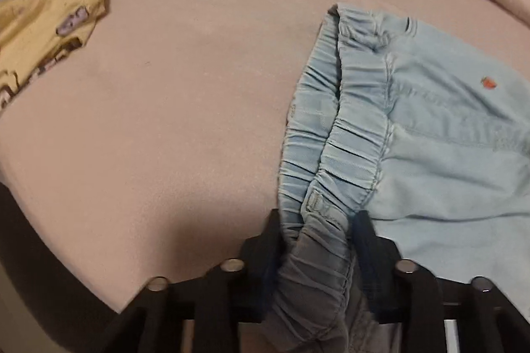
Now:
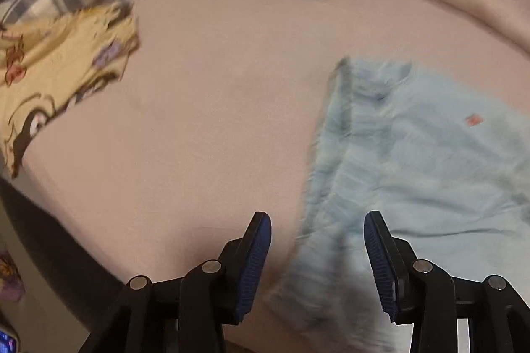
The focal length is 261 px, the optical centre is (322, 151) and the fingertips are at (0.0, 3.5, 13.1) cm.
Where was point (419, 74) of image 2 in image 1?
[421, 29]
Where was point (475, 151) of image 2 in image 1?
[494, 117]
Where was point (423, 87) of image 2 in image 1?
[426, 42]
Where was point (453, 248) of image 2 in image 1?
[482, 235]
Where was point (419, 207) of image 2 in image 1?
[439, 186]
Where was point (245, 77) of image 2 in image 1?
[216, 33]
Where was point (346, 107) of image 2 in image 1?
[335, 59]
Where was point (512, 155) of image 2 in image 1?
out of view
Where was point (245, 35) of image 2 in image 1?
out of view
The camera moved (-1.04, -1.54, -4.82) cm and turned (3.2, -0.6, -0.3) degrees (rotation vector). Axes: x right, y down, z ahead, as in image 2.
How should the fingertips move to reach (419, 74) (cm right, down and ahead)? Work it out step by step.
Same point in image 1: (421, 29)
Lens distortion: too large to triangulate
Depth ≈ 26.9 cm
Right of the camera ≈ 11.0 cm
Down from the camera ≈ -8.6 cm
From the fingertips = (right, down, depth) - fingertips = (11.0, -8.6, 26.9) - (0.0, 3.5, 13.1) = (11.0, -12.1, 13.8) cm
Between the fingers? no
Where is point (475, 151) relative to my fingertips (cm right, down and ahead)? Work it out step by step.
Same point in image 1: (494, 117)
Lens distortion: too large to triangulate
Depth ≈ 21.9 cm
Right of the camera ≈ 14.7 cm
Down from the camera ≈ 0.0 cm
From the fingertips = (right, down, depth) - fingertips = (14.7, 0.0, 21.9) - (0.0, 3.5, 13.1) = (14.7, -3.5, 8.8) cm
Between the fingers? no
